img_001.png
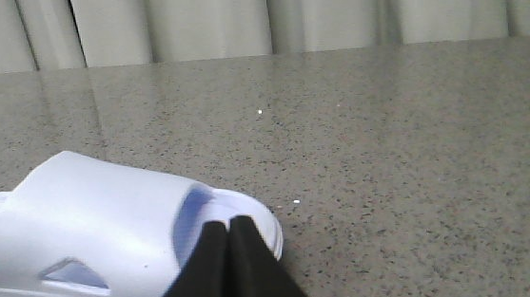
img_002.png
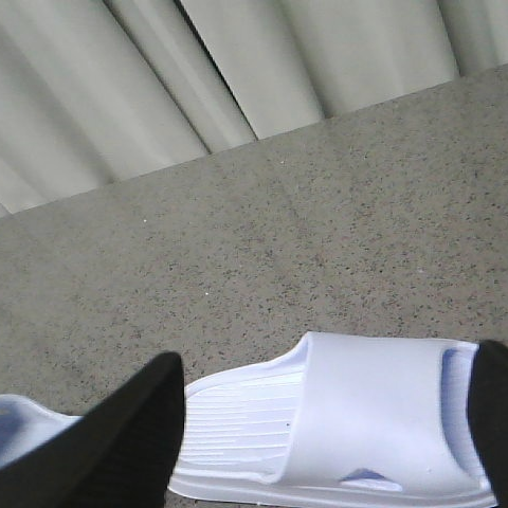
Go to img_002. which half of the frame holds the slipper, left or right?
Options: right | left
right
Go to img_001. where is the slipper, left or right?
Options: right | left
left
